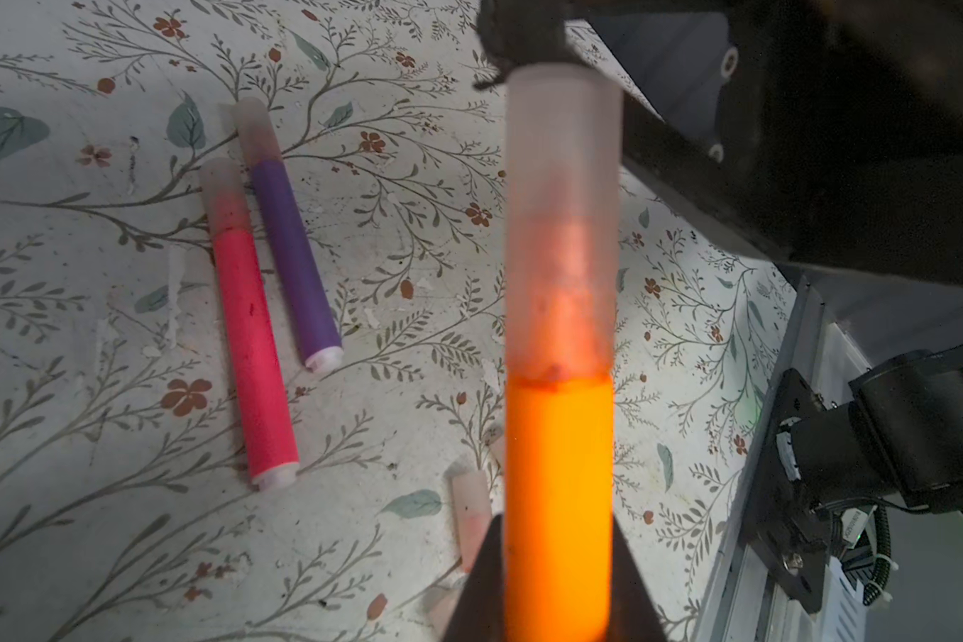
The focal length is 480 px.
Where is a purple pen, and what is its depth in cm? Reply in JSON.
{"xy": [310, 312], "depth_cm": 20.2}
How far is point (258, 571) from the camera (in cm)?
16.1
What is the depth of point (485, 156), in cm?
34.6
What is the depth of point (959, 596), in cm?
45.4
